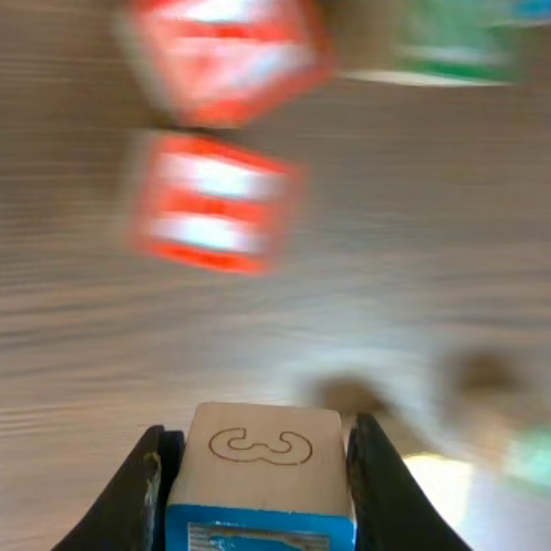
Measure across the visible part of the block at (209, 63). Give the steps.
Physical span ≈ 5.8 cm
Opposite edges: (133, 63), (329, 63)
Span in the image = 329 − 133 = 196 px
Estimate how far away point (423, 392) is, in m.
0.204
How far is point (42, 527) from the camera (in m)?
0.174
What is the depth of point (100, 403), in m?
0.165
